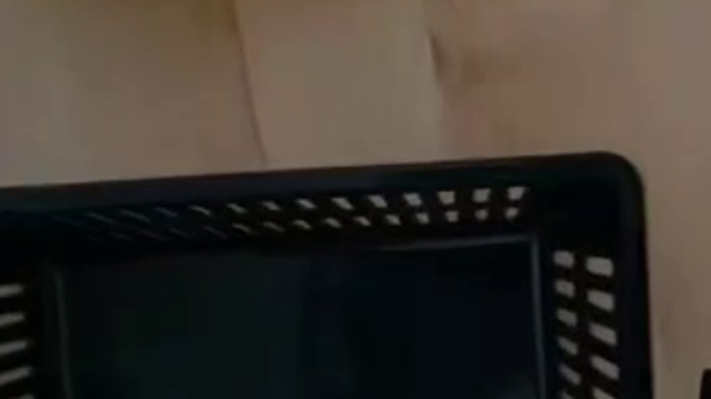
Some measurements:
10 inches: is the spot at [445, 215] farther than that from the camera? no
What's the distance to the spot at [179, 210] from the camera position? Somewhere near 0.14 metres.
